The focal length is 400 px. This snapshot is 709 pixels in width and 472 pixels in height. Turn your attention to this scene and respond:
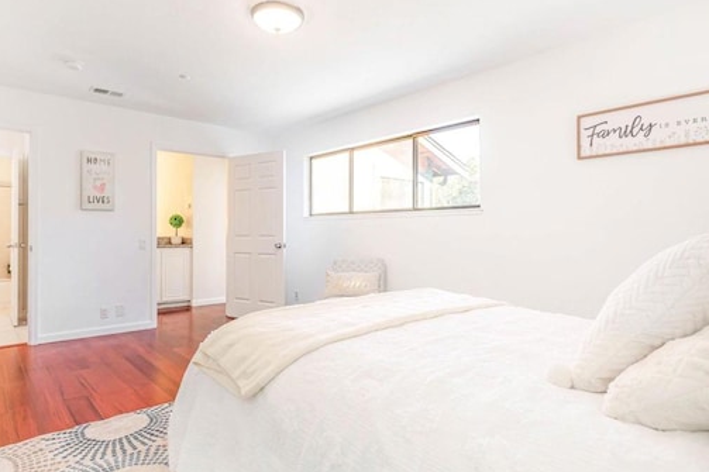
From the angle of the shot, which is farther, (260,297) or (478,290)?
(260,297)

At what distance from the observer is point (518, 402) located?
0.91 m

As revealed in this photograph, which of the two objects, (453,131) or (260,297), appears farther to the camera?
(260,297)

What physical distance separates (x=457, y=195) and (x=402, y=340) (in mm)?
2575

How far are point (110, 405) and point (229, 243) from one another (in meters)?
2.99

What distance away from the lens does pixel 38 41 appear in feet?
8.76

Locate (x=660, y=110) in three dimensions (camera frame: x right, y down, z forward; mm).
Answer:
(1849, -763, 2592)

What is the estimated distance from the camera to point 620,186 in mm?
2746

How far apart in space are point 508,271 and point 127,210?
12.9 feet

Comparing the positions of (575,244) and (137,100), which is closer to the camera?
(575,244)

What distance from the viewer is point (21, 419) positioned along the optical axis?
220cm

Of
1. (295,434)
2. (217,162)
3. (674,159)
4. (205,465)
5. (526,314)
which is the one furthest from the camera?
(217,162)

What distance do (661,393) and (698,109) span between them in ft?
7.94

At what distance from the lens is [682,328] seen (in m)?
0.91

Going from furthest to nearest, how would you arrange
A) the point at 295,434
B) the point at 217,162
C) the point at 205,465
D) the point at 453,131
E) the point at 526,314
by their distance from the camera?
the point at 217,162 > the point at 453,131 > the point at 526,314 > the point at 205,465 > the point at 295,434

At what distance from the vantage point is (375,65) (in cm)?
323

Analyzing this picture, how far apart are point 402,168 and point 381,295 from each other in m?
2.26

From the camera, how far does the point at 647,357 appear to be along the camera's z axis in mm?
911

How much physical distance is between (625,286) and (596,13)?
2.23 m

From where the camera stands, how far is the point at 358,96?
3952 millimetres

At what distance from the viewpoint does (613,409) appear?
84 cm

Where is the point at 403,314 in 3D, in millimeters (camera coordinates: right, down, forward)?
(196, 323, 1659)

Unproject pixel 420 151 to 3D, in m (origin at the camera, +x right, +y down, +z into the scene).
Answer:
(0.64, -0.83, 4.01)
